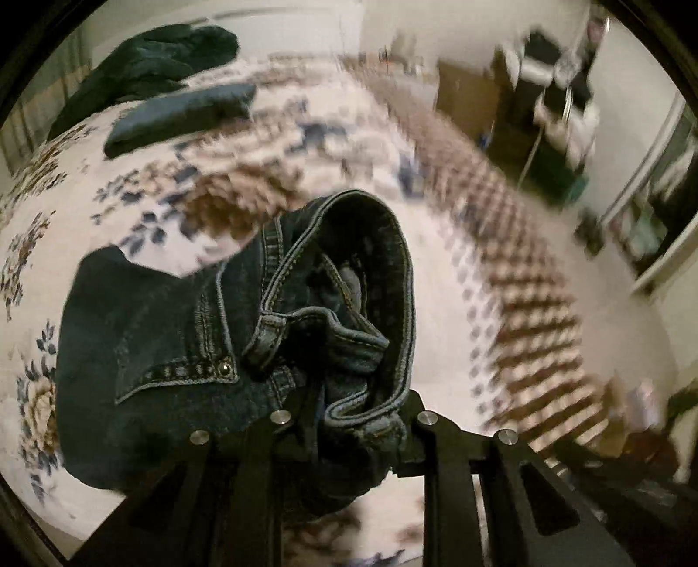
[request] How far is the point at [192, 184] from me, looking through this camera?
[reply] 30.0 cm
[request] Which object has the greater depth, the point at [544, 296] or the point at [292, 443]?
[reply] the point at [544, 296]
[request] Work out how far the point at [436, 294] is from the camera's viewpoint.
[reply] 25.5 cm
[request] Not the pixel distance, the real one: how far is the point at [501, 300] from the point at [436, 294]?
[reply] 8.8 cm
